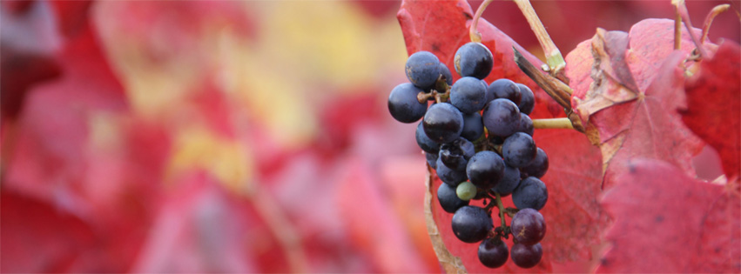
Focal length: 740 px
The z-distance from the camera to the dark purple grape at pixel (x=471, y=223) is 23.3 centimeters.
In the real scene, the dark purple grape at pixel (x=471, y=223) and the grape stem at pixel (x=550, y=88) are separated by 5.2 centimeters, point to point.
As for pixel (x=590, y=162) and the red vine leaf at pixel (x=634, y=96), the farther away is pixel (x=590, y=162).
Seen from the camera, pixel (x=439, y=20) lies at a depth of 26.9 centimeters.
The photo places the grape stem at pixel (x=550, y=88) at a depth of 24.2 centimeters.
